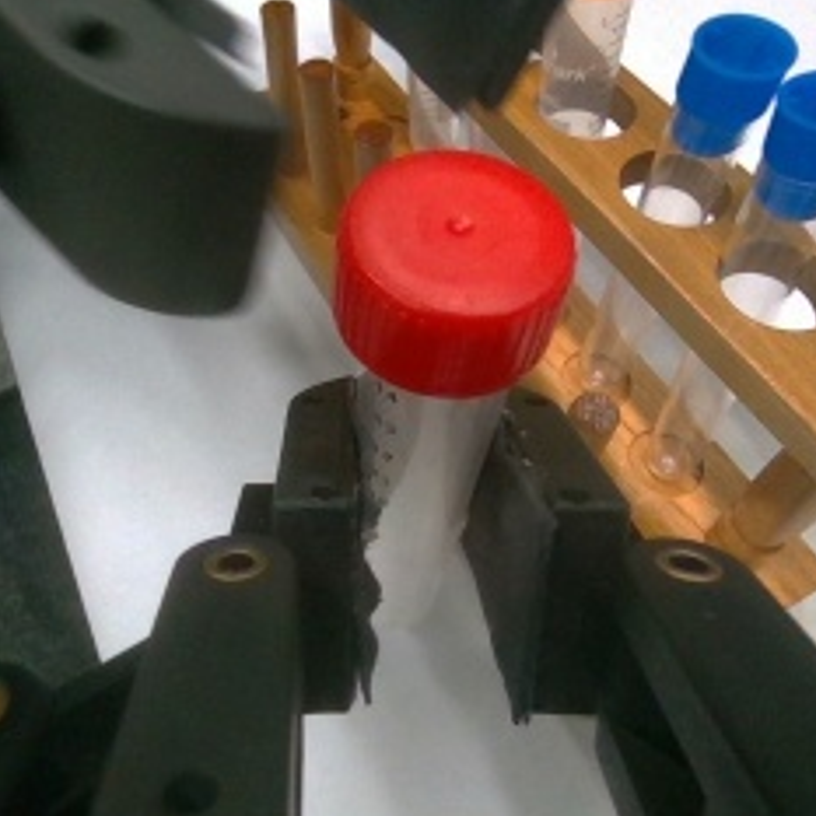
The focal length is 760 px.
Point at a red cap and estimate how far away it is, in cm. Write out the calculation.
Location: (453, 232)
Endpoints: (446, 393), (461, 152)
Size in the image = √((461 - 446)² + (393 - 152)²) = 241 px
True size ≈ 1.8 cm
Distance = focal length × true size / size in the image = 760 × 1.8 / 241 = 5.7 cm
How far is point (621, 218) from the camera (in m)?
0.153
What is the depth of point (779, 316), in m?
0.144
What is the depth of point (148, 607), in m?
0.200
